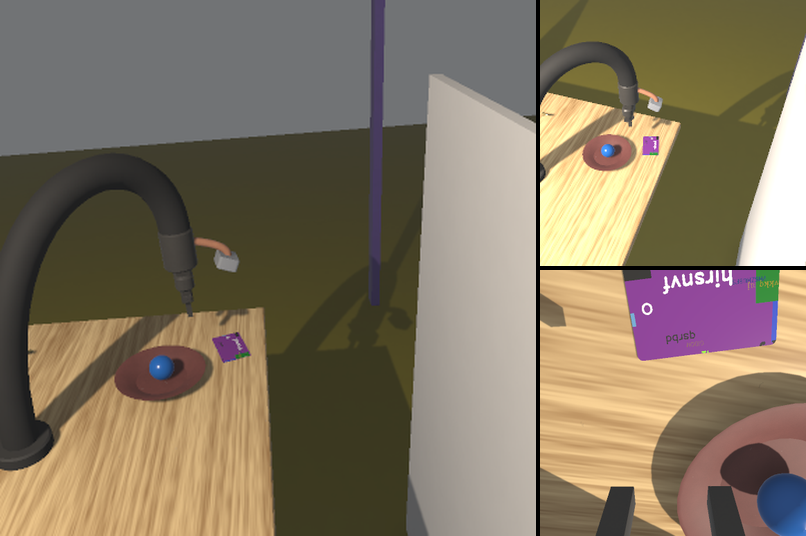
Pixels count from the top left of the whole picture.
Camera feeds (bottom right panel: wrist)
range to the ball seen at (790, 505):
16 centimeters.
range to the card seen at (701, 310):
15 centimeters.
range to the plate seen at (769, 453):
18 centimeters.
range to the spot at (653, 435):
18 centimeters.
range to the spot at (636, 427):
18 centimeters.
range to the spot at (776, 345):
16 centimeters.
